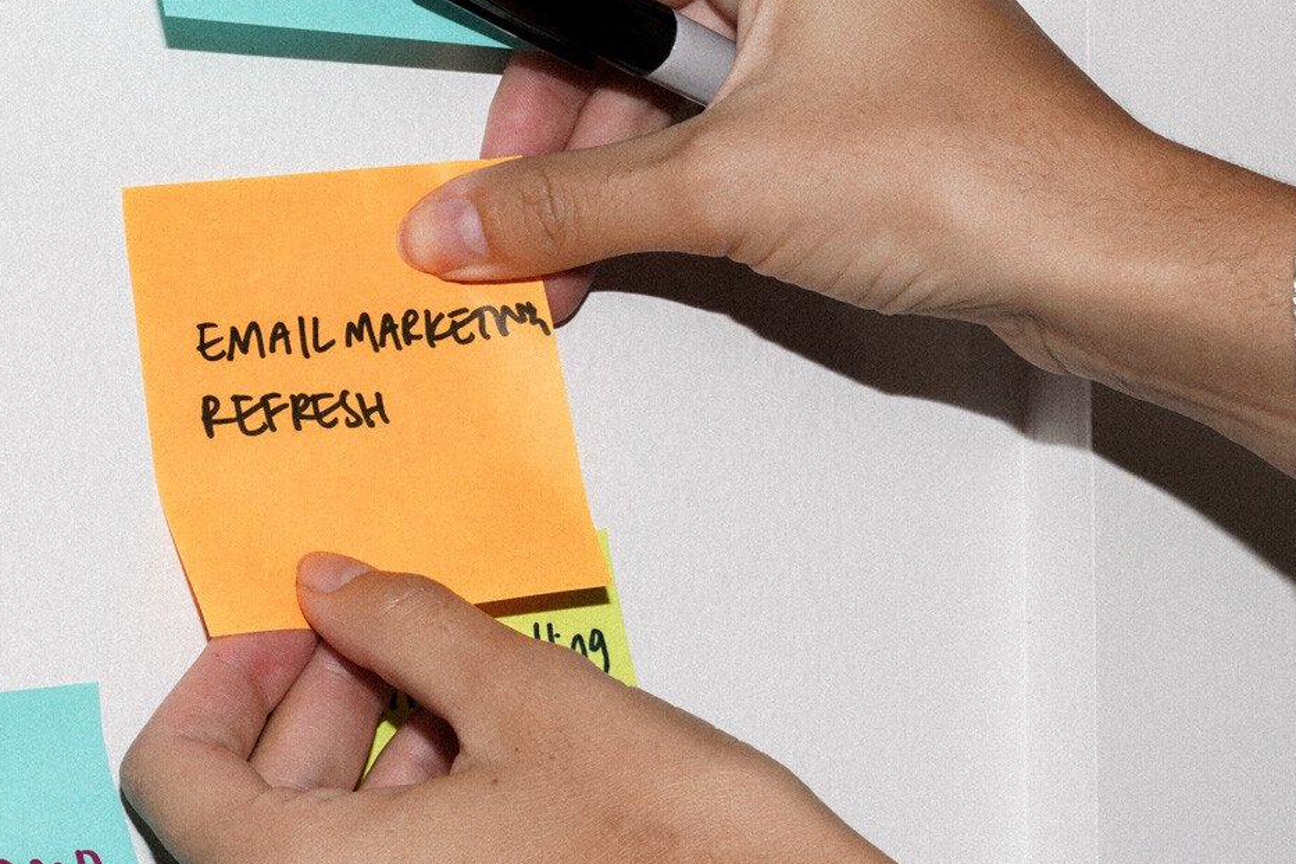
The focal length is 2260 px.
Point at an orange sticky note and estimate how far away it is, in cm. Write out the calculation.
Pixel: (345, 396)
Endpoints: (124, 207), (578, 589)
Size in pixels = √((578 - 124)² + (589 - 207)²) = 593 px
Real size ≈ 9.8 cm
Distance = focal length · real size / size in pixels = 2260 · 9.8 / 593 = 37.3 cm
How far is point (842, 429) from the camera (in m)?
0.419
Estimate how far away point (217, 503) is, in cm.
36.7
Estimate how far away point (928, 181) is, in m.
0.380
